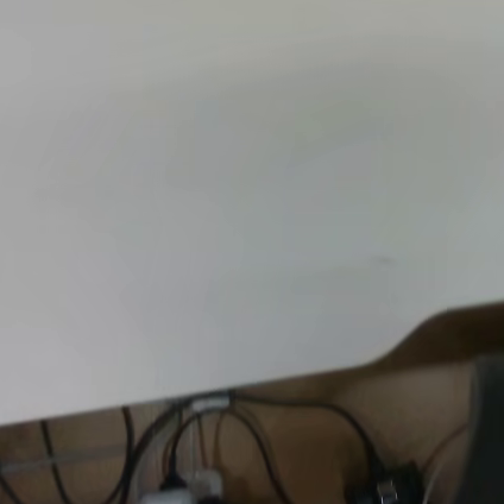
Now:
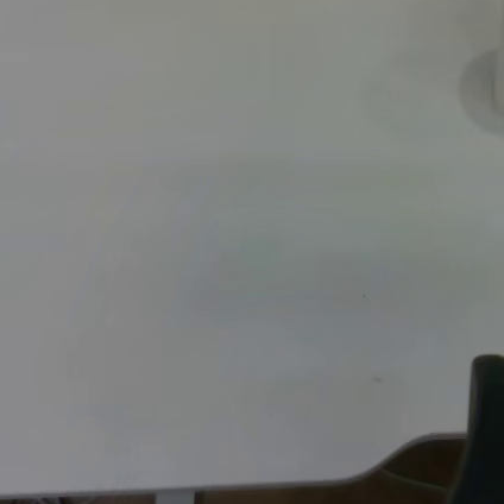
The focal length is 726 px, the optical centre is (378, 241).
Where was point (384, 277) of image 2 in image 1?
[379, 146]
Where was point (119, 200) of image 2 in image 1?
[74, 91]
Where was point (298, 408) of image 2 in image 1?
[307, 297]
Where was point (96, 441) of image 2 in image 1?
[108, 355]
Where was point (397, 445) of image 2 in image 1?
[413, 322]
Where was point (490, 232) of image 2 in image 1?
[490, 78]
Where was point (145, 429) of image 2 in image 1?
[155, 337]
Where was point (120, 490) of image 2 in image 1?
[142, 399]
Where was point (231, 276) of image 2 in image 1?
[213, 165]
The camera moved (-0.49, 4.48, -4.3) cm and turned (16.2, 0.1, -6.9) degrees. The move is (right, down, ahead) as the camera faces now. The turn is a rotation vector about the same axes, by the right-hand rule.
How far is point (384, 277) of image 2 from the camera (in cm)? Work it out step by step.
Match in image 1: (379, 146)
Lens distortion: small
Corrected for the turn = (379, 146) rotated by (-16.2, -0.1, 6.9) degrees = (377, 353)
Shift in y = 353 − 277 = 76 px
Pixels from centre = 353 − 241 = 112 px
Depth = (focal length × move down − pixels from centre × move ahead) ÷ shift = (726 × 4.48 − 112 × (-4.3)) ÷ 76 = (3252.48 − (-481.6)) ÷ 76 = 3734.08 ÷ 76 = 49.1 cm
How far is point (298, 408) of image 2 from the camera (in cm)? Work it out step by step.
Match in image 1: (307, 297)
Lens distortion: small
Corrected for the turn = (307, 297) rotated by (-16.2, -0.1, 6.9) degrees = (282, 504)
Shift in y = 504 − 408 = 96 px
Pixels from centre = 504 − 241 = 263 px
Depth = (focal length × move down − pixels from centre × move ahead) ÷ shift = (726 × 4.48 − 263 × (-4.3)) ÷ 96 = (3252.48 − (-1130.9)) ÷ 96 = 4383.38 ÷ 96 = 45.7 cm
